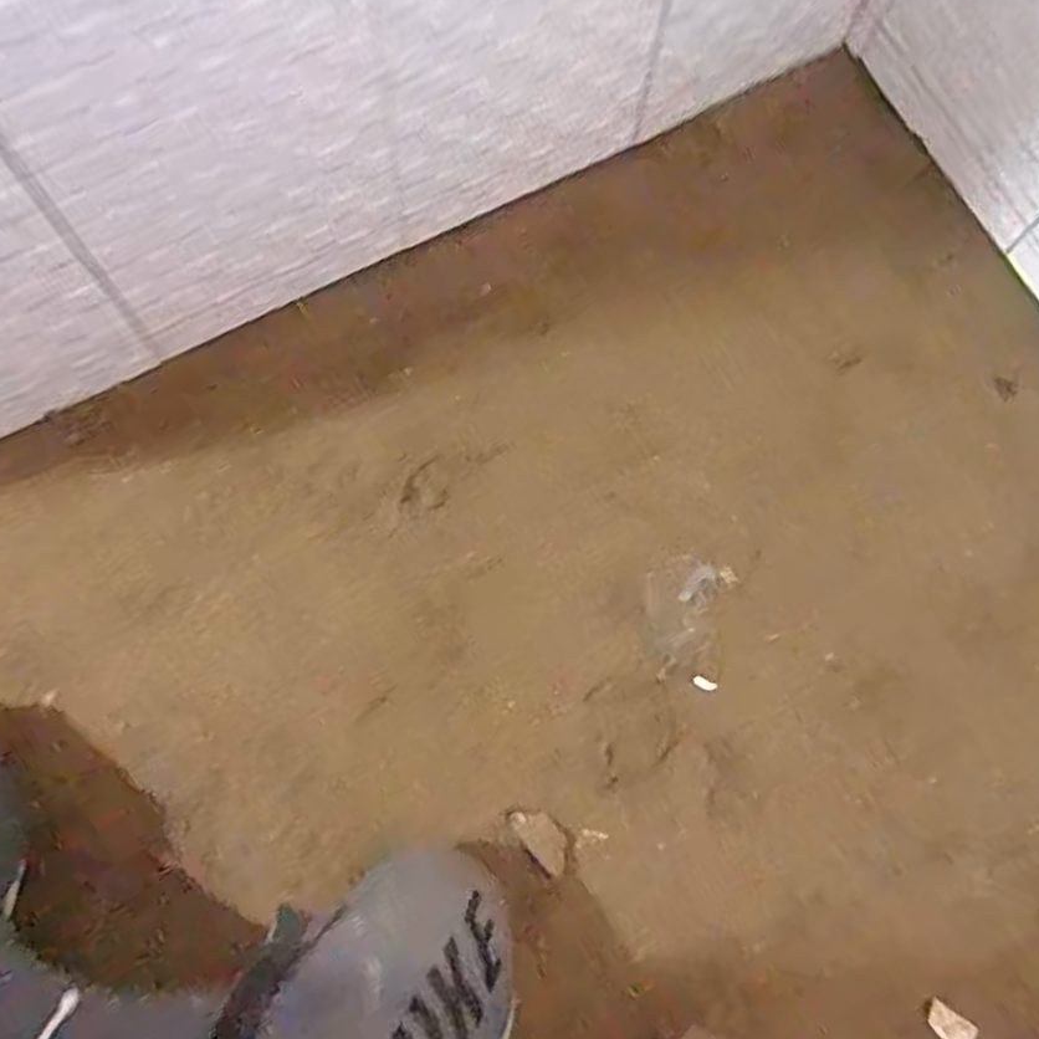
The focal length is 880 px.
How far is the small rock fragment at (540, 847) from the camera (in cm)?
76.0
